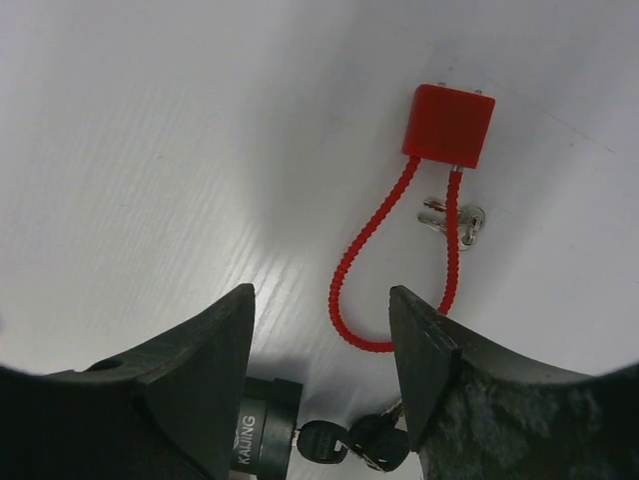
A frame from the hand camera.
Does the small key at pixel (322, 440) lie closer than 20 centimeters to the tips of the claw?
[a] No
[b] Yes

b

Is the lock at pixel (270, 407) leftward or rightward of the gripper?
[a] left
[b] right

a

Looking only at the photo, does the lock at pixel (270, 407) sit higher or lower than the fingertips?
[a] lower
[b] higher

a

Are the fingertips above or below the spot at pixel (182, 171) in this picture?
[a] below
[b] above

a

